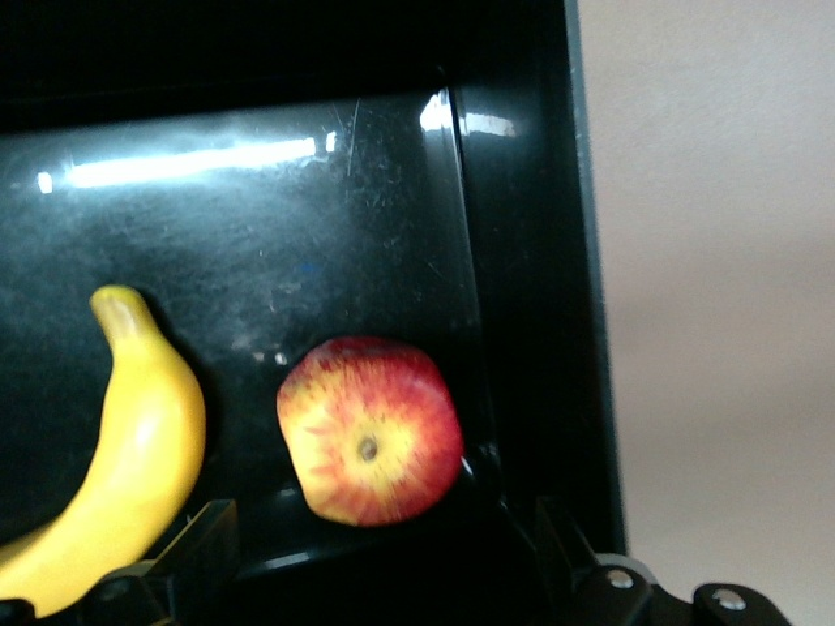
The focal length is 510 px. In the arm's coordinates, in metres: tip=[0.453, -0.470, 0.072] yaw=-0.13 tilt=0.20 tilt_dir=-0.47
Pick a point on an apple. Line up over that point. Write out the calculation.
Apple: pixel (369, 449)
Going straight down, the gripper lands at: (385, 491)
Gap right in the picture ≈ -0.005 m
Gap up in the picture ≈ 0.015 m
Picture right, in the arm's axes = (cos(yaw), sin(yaw)) = (cos(-0.13), sin(-0.13)) = (0.992, -0.130)
Picture up, in the arm's axes = (-sin(yaw), cos(yaw)) = (0.130, 0.992)
Move = gap right · picture right + gap up · picture up = -0.005 · (0.992, -0.130) + 0.015 · (0.130, 0.992) = (-0.003, 0.016) m
Goal = tip + move = (0.453, -0.470) + (-0.003, 0.016) = (0.450, -0.454) m
Length of the move = √((-0.003)² + 0.016²) = 0.016 m
Lined up before the move (within 0.02 m)? 0.016 < 0.02, so yes
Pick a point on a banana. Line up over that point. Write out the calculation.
Banana: pixel (138, 449)
Going straight down, the gripper lands at: (385, 491)
Gap right in the picture ≈ -0.088 m
Gap up in the picture ≈ 0.012 m
Picture right, in the arm's axes = (cos(yaw), sin(yaw)) = (cos(-0.13), sin(-0.13)) = (0.992, -0.130)
Picture up, in the arm's axes = (-sin(yaw), cos(yaw)) = (0.130, 0.992)
Move = gap right · picture right + gap up · picture up = -0.088 · (0.992, -0.130) + 0.012 · (0.130, 0.992) = (-0.086, 0.023) m
Goal = tip + move = (0.453, -0.470) + (-0.086, 0.023) = (0.367, -0.447) m
Length of the move = √((-0.086)² + 0.023²) = 0.089 m
Lined up before the move (within 0.02 m)? 0.089 ≥ 0.02, so no
